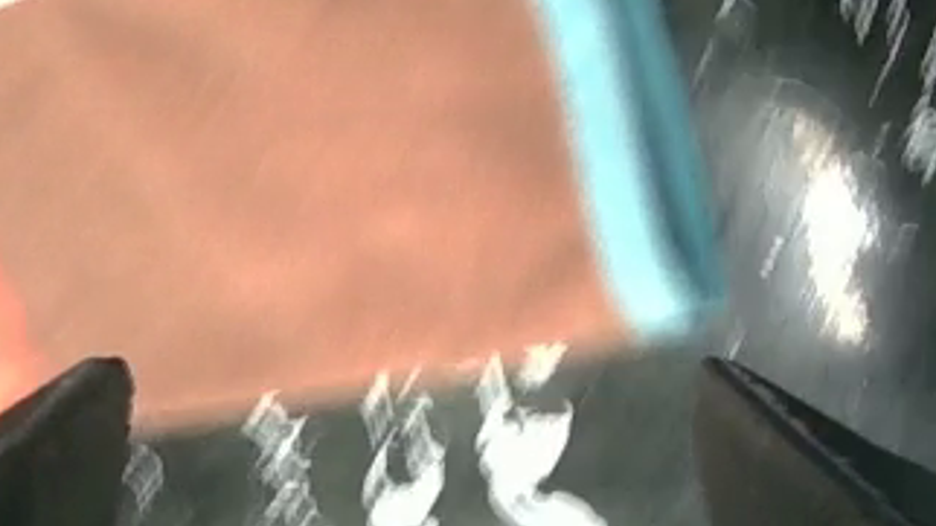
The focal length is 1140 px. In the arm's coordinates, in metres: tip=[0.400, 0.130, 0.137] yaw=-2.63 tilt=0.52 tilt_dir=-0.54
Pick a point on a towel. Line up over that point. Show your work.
Towel: pixel (324, 123)
Where the gripper would land: (562, 108)
Error right in the picture ≈ -0.058 m
Error up in the picture ≈ -0.009 m
Picture right, in the arm's axes = (cos(yaw), sin(yaw)) = (cos(-2.63), sin(-2.63)) = (-0.872, -0.490)
Picture up, in the arm's axes = (-sin(yaw), cos(yaw)) = (0.490, -0.872)
Move = error right * picture right + error up * picture up = -0.058 * (-0.872, -0.490) + (-0.009) * (0.490, -0.872) = (0.046, 0.036) m
New position = tip + move = (0.400, 0.130) + (0.046, 0.036) = (0.446, 0.166) m
Length of the move = sqrt(0.046^2 + 0.036^2) = 0.058 m
Lined up before moving (within 0.02 m)? 0.058 >= 0.02, so no
